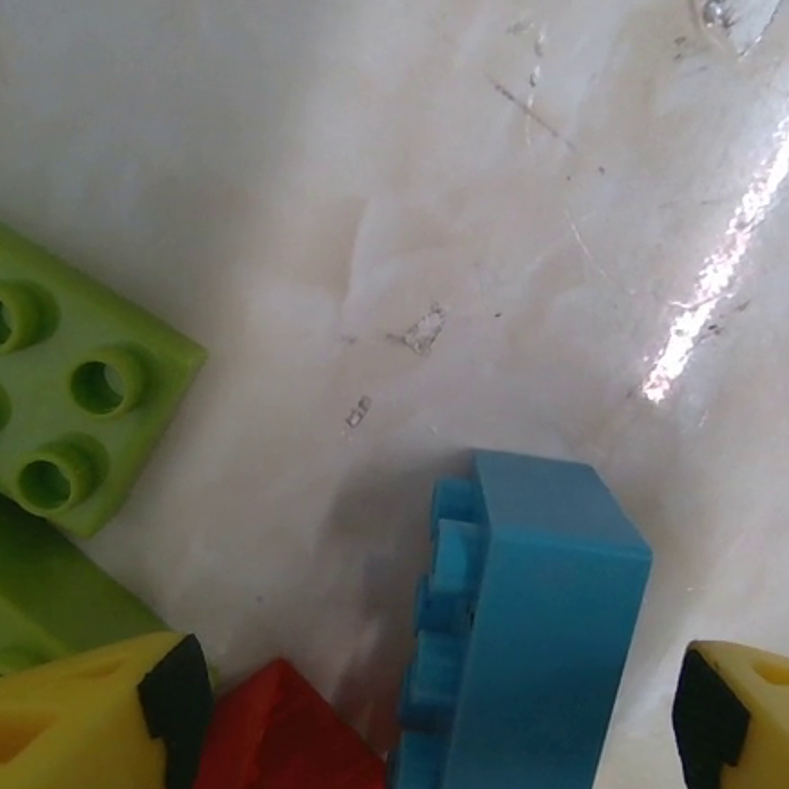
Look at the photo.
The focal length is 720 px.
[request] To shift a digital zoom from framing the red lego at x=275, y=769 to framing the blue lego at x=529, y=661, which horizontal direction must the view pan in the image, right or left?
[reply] right
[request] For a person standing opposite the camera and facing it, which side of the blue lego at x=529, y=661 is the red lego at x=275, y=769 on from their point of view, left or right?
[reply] right
